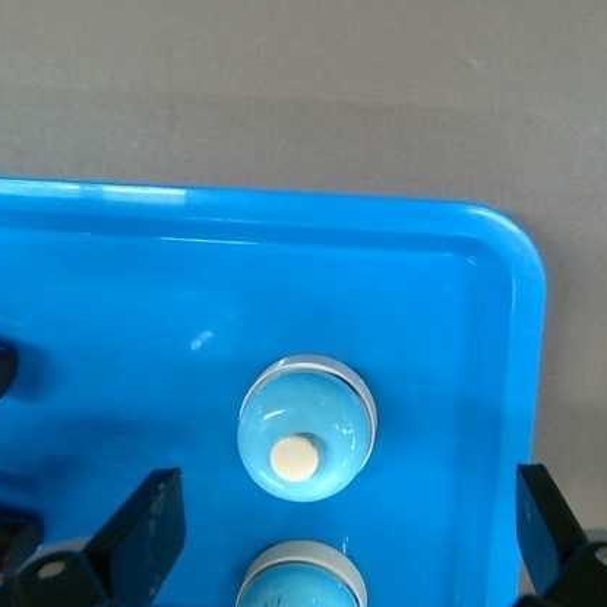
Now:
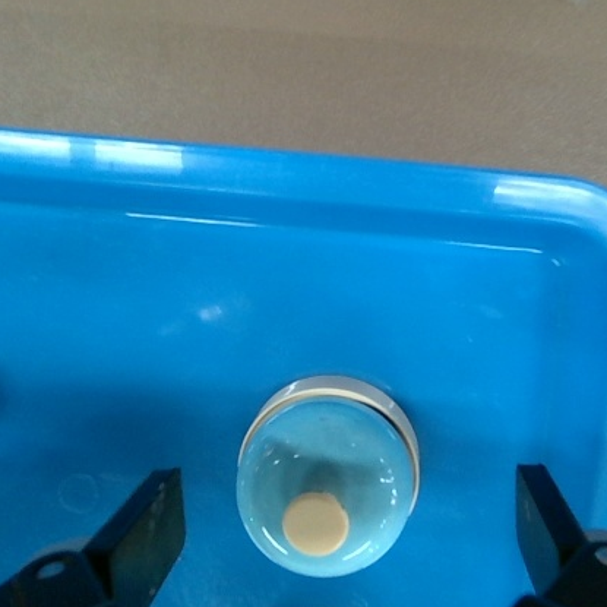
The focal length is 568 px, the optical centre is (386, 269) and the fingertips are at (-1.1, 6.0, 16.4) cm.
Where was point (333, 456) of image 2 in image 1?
[307, 412]
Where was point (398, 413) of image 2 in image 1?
[357, 379]
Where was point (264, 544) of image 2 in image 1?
[258, 478]
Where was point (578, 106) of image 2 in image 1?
[485, 145]
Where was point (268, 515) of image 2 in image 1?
[260, 456]
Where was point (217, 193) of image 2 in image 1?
[214, 222]
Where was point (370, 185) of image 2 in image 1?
[326, 213]
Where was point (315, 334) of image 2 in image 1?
[293, 322]
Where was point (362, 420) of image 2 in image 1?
[329, 386]
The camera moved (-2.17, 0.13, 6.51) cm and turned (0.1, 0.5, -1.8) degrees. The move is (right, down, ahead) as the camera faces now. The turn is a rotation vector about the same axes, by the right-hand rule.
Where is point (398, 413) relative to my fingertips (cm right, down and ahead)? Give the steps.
In image 1: (357, 379)
Lens distortion: small
Without the rotation = (357, 379) rotated by (-0.1, -0.5, 1.8) degrees = (349, 379)
Parallax in x = 349 - 398 = -49 px
Pixels from centre = 349 - 386 = -37 px
Depth = (focal length × move right - pixels from centre × move ahead) / parallax = (568 × (-2.17) - (-37) × 6.51) / (-49) = (-1232.56 - (-240.87)) / (-49) = -991.69 / (-49) = 20.2 cm
Right of the camera = (x - centre x) × depth / focal length = (398 - 386) × 20.2 / 568 = 0.4 cm
Down from the camera = (y - centre y) × depth / focal length = (413 - 269) × 20.2 / 568 = 5.1 cm
Offset = (right, down, depth) - fingertips = (0.4, 5.1, 20.2) - (-1.1, 6.0, 16.4) = (1.5, -0.9, 3.8) cm
Between the fingers? no
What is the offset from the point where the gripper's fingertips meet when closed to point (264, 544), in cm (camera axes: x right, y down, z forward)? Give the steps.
In image 1: (258, 478)
Lens distortion: small
Without the rotation = (258, 478) rotated by (-0.1, -0.5, 1.8) degrees = (246, 475)
Parallax in y = 475 - 544 = -69 px
Pixels from centre = 475 - 269 = 206 px
Depth = (focal length × move down - pixels from centre × move ahead) / parallax = (568 × 0.13 - 206 × 6.51) / (-69) = (73.84 - 1341.06) / (-69) = -1267.22 / (-69) = 18.4 cm
Right of the camera = (x - centre x) × depth / focal length = (264 - 386) × 18.4 / 568 = -4.0 cm
Down from the camera = (y - centre y) × depth / focal length = (544 - 269) × 18.4 / 568 = 8.9 cm
Offset = (right, down, depth) - fingertips = (-4.0, 8.9, 18.4) - (-1.1, 6.0, 16.4) = (-2.9, 2.9, 2.0) cm
Between the fingers? no
